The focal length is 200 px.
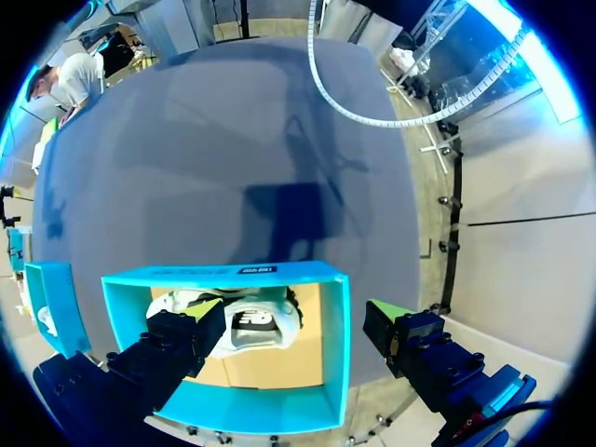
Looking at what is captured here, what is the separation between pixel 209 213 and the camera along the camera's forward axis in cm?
34.5

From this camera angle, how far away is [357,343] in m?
0.356

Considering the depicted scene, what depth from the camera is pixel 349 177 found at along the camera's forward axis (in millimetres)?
373

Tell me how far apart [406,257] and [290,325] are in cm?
28.5

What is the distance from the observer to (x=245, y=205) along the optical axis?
13.86 inches

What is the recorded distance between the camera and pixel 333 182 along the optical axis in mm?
369

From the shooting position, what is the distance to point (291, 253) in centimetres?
35.5

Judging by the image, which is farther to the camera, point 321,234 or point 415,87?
point 415,87

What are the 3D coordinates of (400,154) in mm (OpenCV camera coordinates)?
(242, -171, 389)

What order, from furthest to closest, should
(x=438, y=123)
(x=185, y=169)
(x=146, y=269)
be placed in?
(x=438, y=123) > (x=185, y=169) > (x=146, y=269)

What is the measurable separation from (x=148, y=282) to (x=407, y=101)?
1996 millimetres

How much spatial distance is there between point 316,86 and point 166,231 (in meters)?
0.466

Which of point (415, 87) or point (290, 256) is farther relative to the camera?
point (415, 87)

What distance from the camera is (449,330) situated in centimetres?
95.8

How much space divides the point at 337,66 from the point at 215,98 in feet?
1.079

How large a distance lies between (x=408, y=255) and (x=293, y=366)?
1.115ft

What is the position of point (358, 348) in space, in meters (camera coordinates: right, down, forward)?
(0.133, 0.263, 0.355)

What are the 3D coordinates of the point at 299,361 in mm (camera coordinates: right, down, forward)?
(6, 277, 340)

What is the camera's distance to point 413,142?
125.5 cm

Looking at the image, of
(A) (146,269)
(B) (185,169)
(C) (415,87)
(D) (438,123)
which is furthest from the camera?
(D) (438,123)

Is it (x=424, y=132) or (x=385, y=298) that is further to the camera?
(x=424, y=132)

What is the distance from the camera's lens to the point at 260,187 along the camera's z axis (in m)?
0.356

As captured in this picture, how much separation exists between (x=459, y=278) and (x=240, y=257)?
5.019 ft
